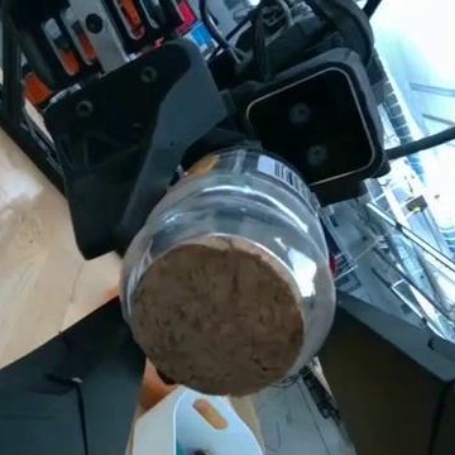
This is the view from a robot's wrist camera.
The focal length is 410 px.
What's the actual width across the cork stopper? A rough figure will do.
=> 0.03m
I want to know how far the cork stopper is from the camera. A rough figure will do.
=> 0.07m
